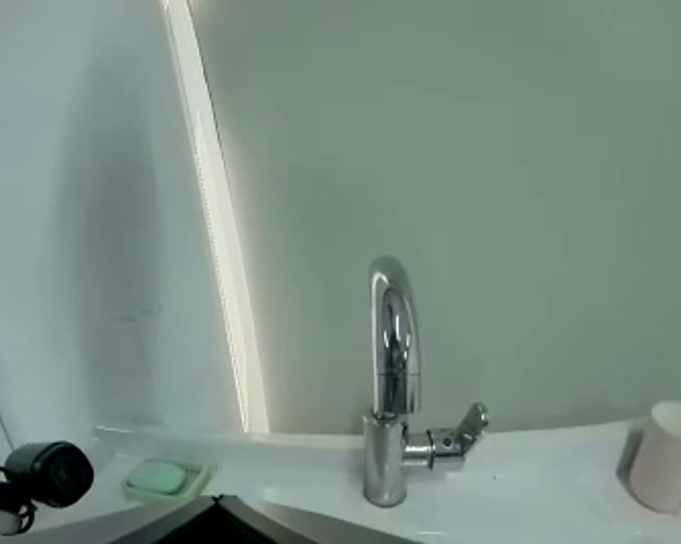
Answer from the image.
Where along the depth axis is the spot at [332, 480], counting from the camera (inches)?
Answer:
It's 13in away.
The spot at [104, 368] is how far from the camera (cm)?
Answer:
It's roughly 42cm from the lens.
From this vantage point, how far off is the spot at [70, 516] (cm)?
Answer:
About 20cm from the camera.
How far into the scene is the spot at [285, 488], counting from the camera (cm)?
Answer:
Roughly 31cm.
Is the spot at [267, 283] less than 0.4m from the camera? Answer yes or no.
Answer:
no
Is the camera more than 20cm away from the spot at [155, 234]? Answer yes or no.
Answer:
yes
